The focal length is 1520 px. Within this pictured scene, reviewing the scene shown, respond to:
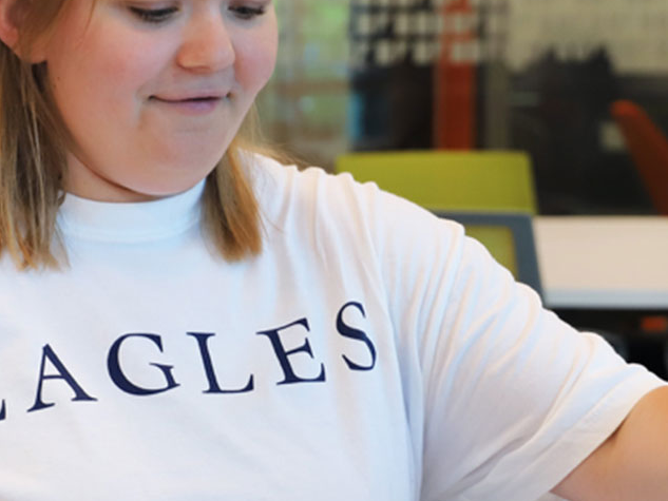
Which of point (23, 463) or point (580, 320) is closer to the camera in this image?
point (23, 463)

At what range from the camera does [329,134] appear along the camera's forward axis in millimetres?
6778

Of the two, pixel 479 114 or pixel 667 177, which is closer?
pixel 667 177

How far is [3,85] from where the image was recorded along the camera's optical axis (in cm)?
131

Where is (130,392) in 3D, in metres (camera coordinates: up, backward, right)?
(-0.11, -1.21, -0.16)

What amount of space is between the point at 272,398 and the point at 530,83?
6130mm

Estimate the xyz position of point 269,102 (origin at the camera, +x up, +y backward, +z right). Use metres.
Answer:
(0.64, -6.57, -0.28)

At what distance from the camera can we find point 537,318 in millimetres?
1365

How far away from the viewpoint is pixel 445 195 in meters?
4.02

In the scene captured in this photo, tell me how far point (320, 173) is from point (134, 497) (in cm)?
42

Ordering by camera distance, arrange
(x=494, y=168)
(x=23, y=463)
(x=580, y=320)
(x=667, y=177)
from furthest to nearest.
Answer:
(x=667, y=177), (x=494, y=168), (x=580, y=320), (x=23, y=463)

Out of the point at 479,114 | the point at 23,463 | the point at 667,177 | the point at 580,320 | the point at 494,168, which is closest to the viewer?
the point at 23,463

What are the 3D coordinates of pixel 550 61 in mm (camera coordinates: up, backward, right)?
(901, -7239, 1032)

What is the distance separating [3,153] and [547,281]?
65.1 inches

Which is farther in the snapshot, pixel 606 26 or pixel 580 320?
pixel 606 26

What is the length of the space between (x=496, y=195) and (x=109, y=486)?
2.97m

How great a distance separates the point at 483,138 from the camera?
23.7ft

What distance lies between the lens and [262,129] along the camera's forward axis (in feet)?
5.07

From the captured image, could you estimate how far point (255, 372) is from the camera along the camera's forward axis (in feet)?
4.14

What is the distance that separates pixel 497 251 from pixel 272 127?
4.13 m

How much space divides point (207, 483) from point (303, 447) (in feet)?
0.30

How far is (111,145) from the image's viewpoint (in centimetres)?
125

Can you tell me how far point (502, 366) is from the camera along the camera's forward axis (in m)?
1.34
